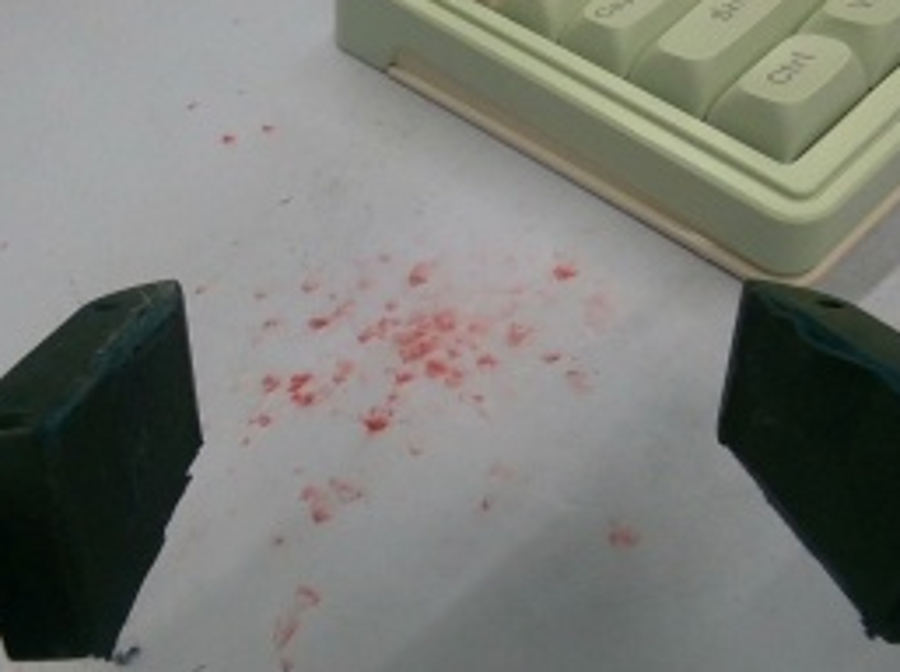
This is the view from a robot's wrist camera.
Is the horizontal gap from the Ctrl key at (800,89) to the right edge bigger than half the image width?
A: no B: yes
A: no
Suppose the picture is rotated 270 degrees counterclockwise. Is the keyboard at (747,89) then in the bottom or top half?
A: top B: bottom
B: bottom
